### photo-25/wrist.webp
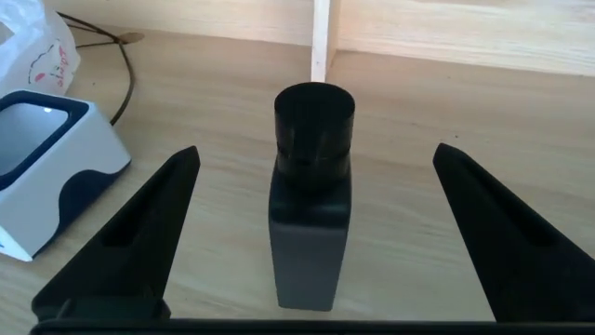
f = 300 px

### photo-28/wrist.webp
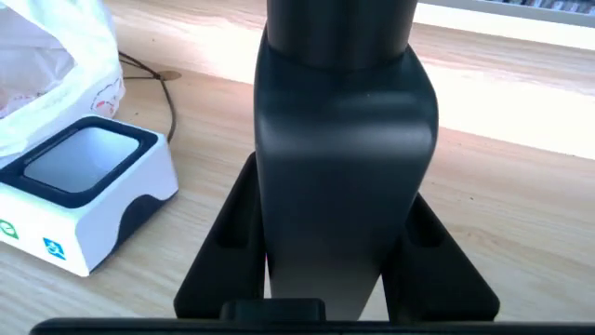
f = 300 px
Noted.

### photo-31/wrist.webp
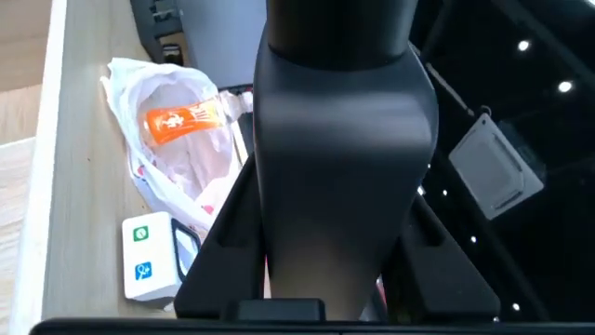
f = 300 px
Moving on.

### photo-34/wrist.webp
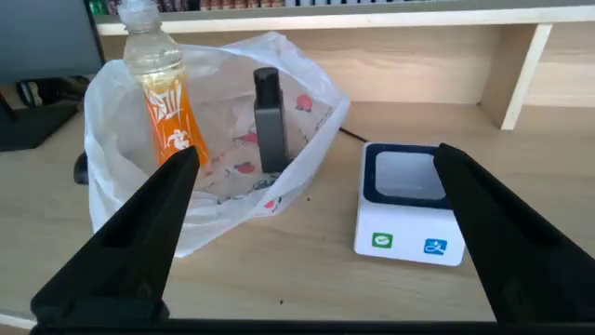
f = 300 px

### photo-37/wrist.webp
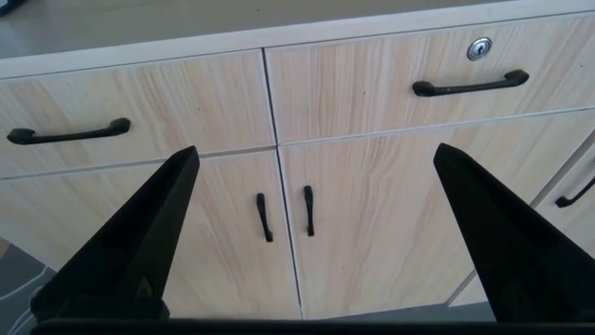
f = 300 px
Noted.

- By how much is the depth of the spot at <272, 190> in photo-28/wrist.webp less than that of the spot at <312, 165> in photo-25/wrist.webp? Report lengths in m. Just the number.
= 0.045
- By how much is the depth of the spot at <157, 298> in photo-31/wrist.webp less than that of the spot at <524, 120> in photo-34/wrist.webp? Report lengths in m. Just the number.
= 0.171
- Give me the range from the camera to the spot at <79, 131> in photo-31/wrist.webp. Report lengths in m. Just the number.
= 0.357
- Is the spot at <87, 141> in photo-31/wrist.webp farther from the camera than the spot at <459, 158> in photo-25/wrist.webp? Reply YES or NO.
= YES
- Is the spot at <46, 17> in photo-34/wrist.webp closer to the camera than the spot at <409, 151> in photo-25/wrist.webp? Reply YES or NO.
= NO
